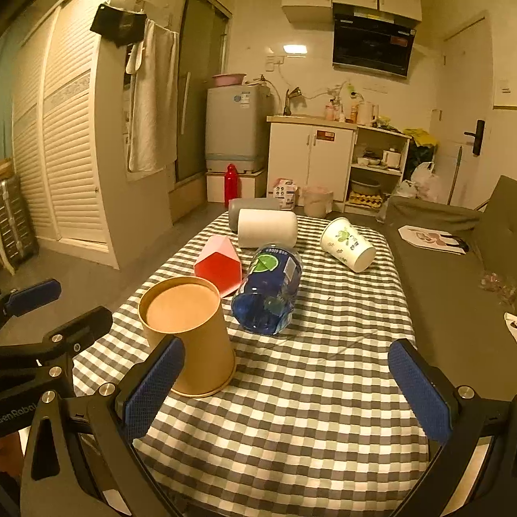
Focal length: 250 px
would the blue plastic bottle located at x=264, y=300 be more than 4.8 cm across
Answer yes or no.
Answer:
Yes.
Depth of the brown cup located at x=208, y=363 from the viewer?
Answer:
Approximately 18.8 cm.
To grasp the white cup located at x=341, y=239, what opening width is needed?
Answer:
Approximately 5.6 cm.
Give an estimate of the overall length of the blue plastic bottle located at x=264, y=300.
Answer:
Approximately 11.2 cm.
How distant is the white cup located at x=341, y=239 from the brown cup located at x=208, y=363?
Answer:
Approximately 28.9 cm.
